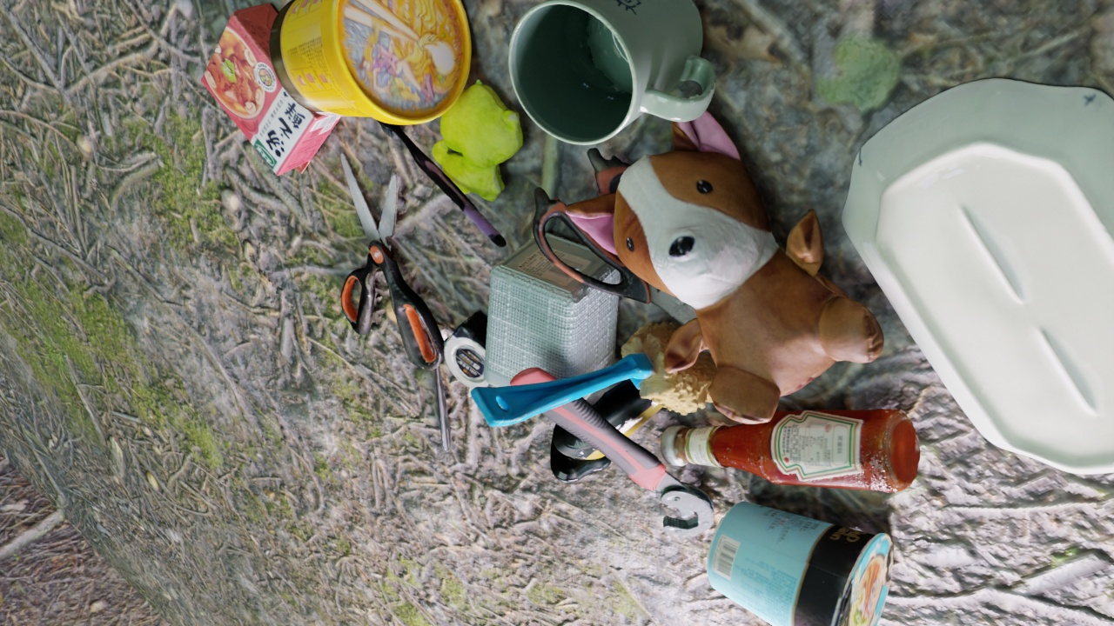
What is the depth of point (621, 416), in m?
0.675
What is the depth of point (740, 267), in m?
0.455
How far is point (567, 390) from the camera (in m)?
0.525
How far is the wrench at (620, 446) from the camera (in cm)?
66.1
